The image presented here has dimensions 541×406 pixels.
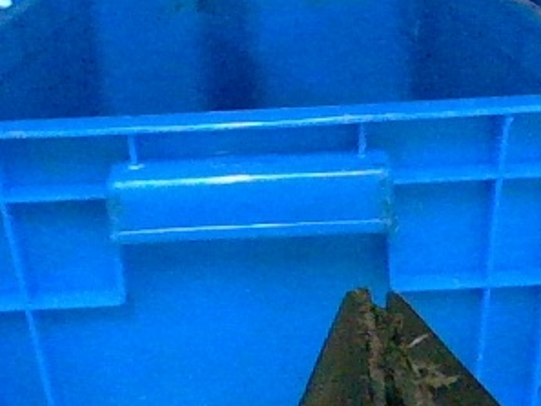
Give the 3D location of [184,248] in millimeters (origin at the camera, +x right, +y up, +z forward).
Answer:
(-33, -17, 280)

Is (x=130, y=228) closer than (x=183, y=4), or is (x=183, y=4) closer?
(x=130, y=228)

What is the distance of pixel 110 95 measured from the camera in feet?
2.190

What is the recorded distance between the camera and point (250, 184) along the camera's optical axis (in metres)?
0.256

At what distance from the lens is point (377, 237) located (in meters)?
0.281

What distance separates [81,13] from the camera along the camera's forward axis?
60.5 centimetres

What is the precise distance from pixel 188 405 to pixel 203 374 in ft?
0.066

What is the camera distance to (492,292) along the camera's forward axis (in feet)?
0.973

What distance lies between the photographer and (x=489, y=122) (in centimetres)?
26.1

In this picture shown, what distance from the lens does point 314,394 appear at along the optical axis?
0.078 meters

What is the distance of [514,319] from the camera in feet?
0.996

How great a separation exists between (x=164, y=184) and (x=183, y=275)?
0.047 m

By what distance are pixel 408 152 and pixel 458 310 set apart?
7.7 cm

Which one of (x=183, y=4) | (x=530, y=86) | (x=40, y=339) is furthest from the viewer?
(x=183, y=4)

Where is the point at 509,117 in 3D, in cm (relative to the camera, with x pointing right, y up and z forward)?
(8.4, 3.1, 25.8)

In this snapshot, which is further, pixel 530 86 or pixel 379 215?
pixel 530 86

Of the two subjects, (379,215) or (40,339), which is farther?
(40,339)

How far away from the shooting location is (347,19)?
651 millimetres

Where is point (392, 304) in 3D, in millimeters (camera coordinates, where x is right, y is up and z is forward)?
(16, -13, 95)

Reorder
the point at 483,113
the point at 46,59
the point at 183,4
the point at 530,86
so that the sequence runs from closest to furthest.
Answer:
1. the point at 483,113
2. the point at 530,86
3. the point at 46,59
4. the point at 183,4

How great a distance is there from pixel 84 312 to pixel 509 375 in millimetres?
182

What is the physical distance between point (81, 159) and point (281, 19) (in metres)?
0.422

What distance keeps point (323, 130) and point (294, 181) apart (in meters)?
0.021
